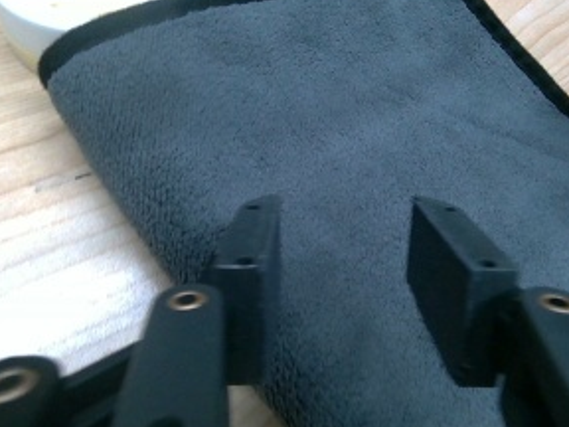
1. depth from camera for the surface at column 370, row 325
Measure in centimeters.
Measured from the camera, the surface at column 370, row 325 is 10.3 centimeters away.
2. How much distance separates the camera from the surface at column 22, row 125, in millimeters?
The depth of the surface at column 22, row 125 is 146 millimeters.
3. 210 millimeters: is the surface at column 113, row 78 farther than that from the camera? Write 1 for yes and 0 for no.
0
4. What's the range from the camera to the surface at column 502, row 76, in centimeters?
The camera is separated from the surface at column 502, row 76 by 18.7 centimeters.
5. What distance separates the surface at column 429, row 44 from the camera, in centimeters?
Looking through the camera, the surface at column 429, row 44 is about 18.6 centimeters away.
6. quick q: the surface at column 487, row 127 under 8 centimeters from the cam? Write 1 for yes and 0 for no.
0
